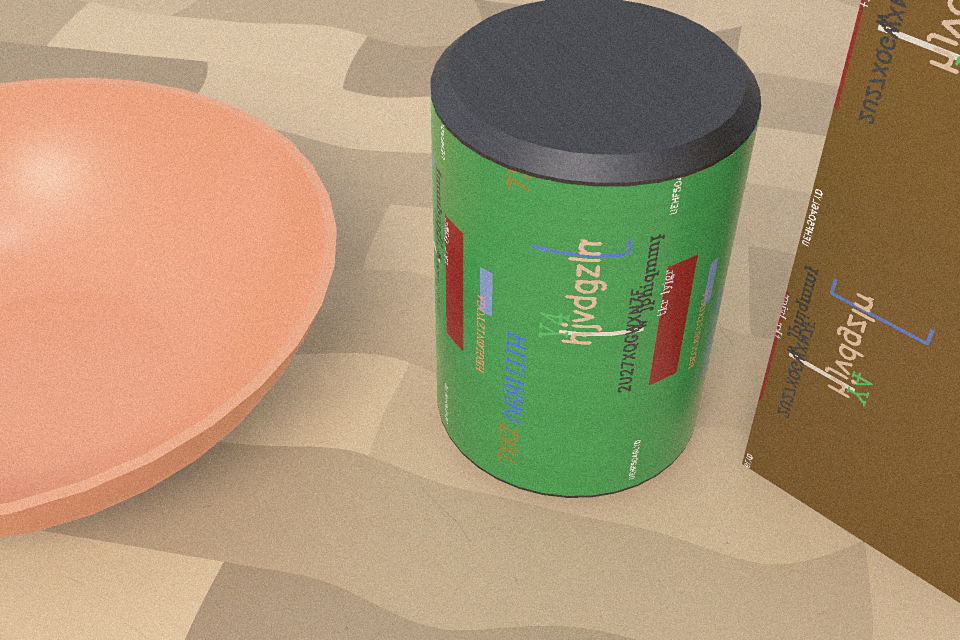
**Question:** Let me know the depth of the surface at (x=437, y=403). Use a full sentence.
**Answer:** In camera coordinates, the surface at (x=437, y=403) has a depth of 32.5 cm.

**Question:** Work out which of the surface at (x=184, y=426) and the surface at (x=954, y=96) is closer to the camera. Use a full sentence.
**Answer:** For the surface at (x=184, y=426) versus the surface at (x=954, y=96), closer to the camera is the surface at (x=954, y=96).

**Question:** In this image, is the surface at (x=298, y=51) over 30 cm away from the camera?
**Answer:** yes

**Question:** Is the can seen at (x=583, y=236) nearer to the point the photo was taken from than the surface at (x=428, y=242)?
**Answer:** yes

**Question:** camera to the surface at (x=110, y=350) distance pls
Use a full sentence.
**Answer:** From the lens, the surface at (x=110, y=350) is about 34.1 cm away.

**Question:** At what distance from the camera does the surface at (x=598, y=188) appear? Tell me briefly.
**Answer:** The surface at (x=598, y=188) sits 23.4 cm from the camera.

